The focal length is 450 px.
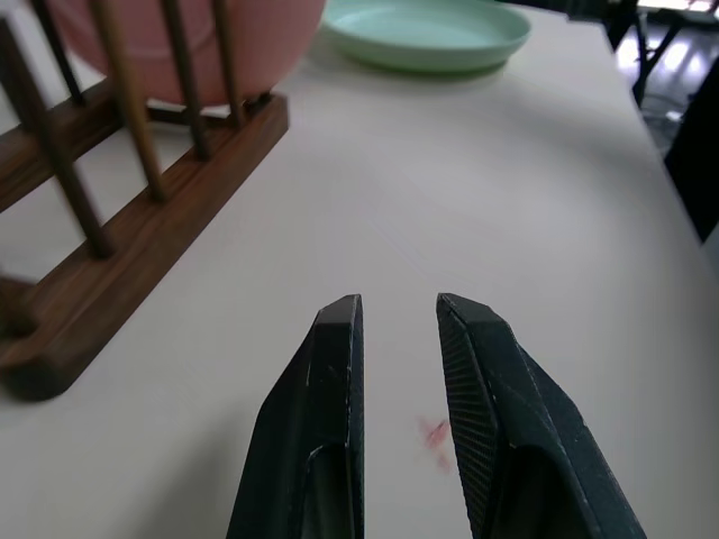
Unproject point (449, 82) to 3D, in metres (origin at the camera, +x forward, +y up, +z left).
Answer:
(0.351, 0.151, -0.072)

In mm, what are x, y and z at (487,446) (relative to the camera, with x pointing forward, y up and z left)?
(64, -26, -19)

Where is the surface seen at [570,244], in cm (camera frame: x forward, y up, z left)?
(21.3, 1.3, -10.1)

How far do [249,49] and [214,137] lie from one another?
0.05 m

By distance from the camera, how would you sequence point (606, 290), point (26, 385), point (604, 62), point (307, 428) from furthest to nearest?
point (604, 62), point (606, 290), point (26, 385), point (307, 428)

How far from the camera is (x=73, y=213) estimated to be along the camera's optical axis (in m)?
0.15

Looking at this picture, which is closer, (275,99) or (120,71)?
(120,71)

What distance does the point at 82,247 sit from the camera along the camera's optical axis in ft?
0.54

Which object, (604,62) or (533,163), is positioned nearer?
(533,163)

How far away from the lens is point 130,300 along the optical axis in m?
0.17

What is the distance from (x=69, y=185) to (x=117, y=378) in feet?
0.22

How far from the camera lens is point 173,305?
175mm

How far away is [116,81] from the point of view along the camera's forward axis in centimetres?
15.3

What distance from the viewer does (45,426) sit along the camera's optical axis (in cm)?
13.7

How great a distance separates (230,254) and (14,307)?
84 mm

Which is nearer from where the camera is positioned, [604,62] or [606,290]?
[606,290]

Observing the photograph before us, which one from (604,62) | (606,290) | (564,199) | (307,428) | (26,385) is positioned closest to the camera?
(307,428)

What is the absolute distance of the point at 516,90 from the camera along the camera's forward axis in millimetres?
347

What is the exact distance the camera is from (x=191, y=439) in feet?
0.44

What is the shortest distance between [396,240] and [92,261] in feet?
0.41

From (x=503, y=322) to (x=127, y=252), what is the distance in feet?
0.47

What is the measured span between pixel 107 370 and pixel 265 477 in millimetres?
121

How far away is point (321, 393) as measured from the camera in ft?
0.22
